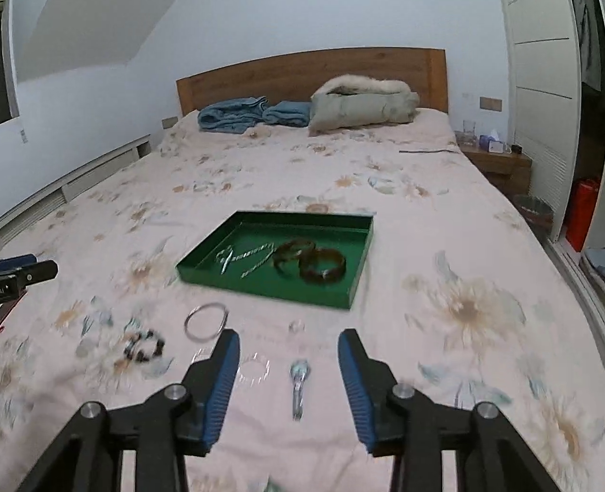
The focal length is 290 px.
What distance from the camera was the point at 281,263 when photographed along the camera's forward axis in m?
0.489

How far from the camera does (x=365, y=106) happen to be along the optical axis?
1.239 metres

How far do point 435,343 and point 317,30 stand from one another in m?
1.863

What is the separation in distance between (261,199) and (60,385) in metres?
0.612

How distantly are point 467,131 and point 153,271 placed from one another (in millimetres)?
1745

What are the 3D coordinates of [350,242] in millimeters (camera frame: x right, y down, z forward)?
(85, -6, 522)

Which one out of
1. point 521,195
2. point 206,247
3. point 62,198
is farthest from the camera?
point 62,198

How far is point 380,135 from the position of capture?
1.228 m

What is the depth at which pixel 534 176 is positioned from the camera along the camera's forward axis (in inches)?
48.65

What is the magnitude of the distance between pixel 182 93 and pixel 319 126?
124.4 centimetres

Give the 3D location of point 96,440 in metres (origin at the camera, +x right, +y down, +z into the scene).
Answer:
(-0.052, 0.049, 0.048)

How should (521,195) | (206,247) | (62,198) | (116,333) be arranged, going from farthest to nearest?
1. (62,198)
2. (521,195)
3. (206,247)
4. (116,333)

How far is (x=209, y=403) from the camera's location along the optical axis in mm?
75

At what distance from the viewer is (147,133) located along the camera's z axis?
2.133m

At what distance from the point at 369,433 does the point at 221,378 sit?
5.1 cm

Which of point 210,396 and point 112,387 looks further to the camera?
point 112,387

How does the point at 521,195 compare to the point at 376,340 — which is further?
the point at 521,195

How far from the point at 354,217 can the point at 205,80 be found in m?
1.835

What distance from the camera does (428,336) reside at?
31.9cm

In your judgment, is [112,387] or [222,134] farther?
[222,134]

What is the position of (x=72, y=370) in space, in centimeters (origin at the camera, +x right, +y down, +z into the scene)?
(-33.7, 18.0, 30.5)

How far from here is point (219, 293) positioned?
441 millimetres

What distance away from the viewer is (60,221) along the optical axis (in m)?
0.895
